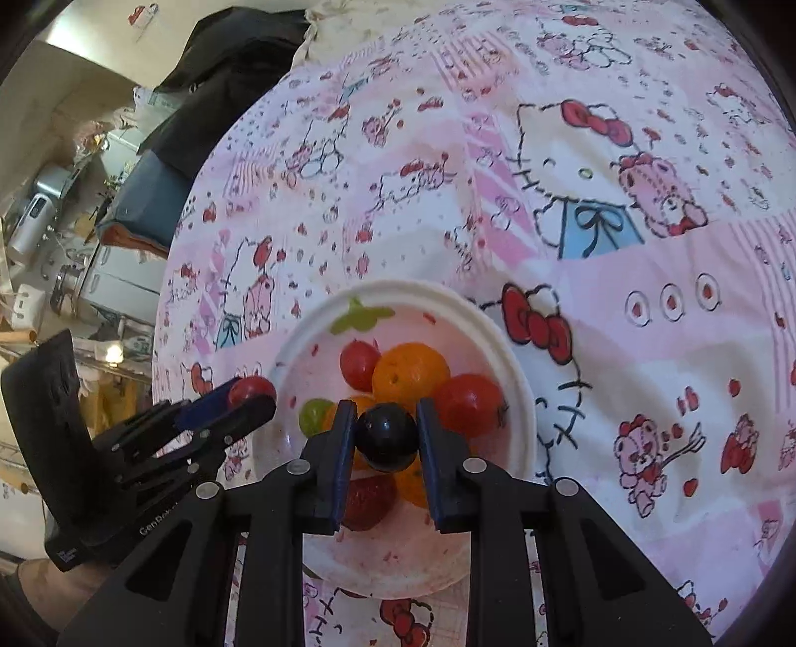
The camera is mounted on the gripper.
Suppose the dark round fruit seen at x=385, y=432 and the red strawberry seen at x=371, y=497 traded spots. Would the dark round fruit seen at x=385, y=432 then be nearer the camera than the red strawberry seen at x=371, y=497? no
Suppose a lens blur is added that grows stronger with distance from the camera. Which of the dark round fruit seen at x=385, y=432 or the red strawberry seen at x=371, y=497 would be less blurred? the dark round fruit
